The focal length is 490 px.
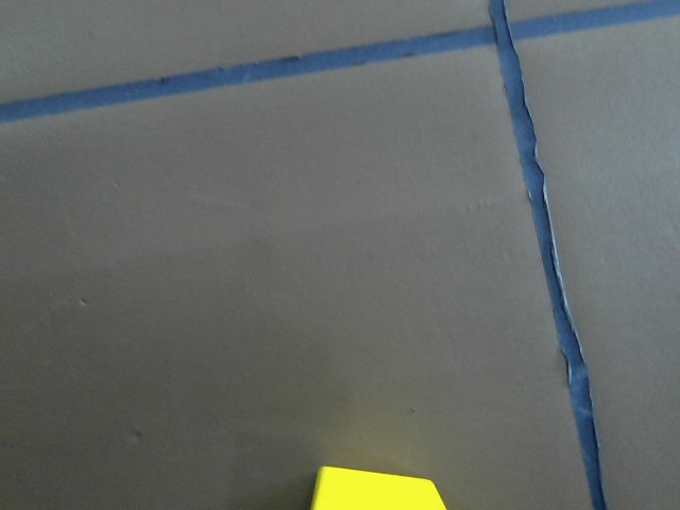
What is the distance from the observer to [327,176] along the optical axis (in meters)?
0.23

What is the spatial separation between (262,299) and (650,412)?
181mm

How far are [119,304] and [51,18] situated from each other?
145 mm

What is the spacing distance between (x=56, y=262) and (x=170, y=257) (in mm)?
53

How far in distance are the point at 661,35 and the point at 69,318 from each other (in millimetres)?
310

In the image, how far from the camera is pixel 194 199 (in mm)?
230

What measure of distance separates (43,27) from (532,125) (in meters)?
0.24

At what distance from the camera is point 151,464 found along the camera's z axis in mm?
218

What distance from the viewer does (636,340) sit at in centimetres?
22.3

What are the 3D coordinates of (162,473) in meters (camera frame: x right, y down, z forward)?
(-0.079, 0.095, 0.217)

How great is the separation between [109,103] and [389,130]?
13.4 centimetres

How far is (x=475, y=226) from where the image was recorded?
0.749 ft

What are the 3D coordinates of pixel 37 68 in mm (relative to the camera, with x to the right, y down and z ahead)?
(-146, -92, 237)

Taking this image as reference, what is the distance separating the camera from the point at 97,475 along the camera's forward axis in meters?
0.22

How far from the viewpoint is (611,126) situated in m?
0.23

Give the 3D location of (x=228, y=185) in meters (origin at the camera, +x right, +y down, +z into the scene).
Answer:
(-0.052, -0.034, 0.231)

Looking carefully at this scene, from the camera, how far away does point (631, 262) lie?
22.6cm

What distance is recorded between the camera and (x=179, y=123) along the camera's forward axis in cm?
23.4
